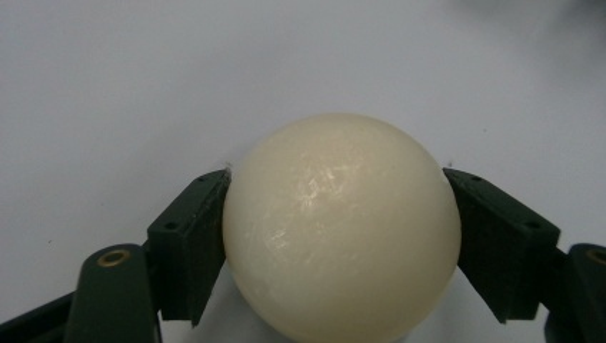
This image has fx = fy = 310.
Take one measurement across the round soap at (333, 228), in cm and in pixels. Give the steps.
True size ≈ 6.1 cm
Opposite edges: (223, 228), (459, 228)
Size in pixels = 459 - 223 = 236 px
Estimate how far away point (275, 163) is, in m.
0.080
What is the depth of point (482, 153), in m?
0.126
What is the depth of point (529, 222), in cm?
6.8
